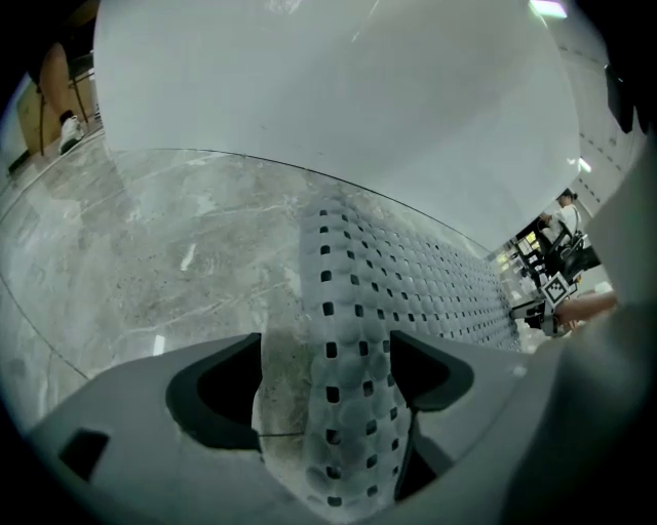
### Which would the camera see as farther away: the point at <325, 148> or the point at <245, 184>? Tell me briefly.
The point at <325, 148> is further.

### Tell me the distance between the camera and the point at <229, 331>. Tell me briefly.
Somewhere near 10.0 cm.

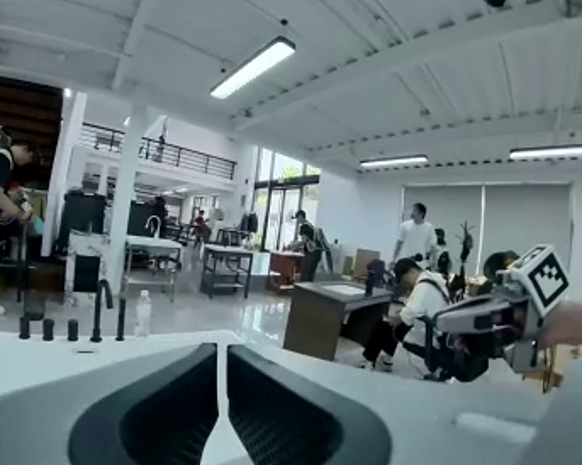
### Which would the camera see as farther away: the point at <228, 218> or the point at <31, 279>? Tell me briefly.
The point at <228, 218> is further.

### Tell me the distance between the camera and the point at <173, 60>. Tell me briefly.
Somewhere near 220.4 cm.

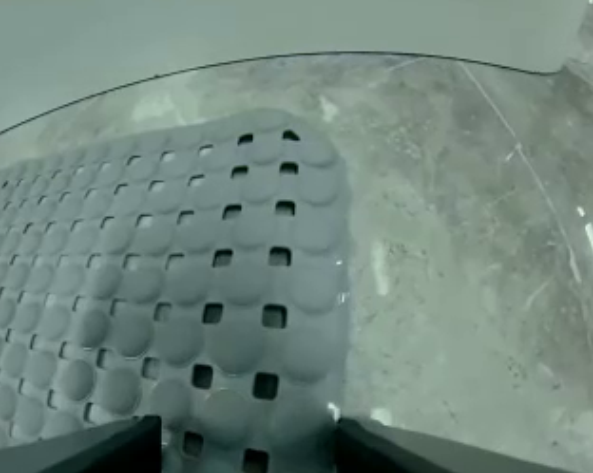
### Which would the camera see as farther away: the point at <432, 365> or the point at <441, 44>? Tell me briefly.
The point at <441, 44> is further.

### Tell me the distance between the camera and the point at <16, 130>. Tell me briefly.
Somewhere near 26.5 cm.

